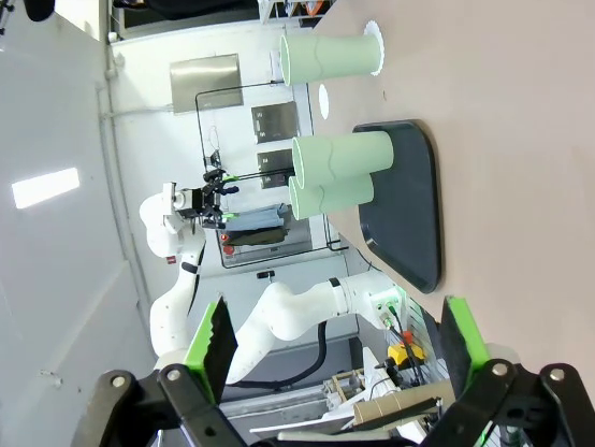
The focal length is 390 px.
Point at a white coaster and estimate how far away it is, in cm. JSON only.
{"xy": [373, 28], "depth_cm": 62.0}
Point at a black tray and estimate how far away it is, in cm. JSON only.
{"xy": [398, 221], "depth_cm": 66.1}
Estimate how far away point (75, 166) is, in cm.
289.3
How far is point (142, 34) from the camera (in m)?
3.776
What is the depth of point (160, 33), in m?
3.824
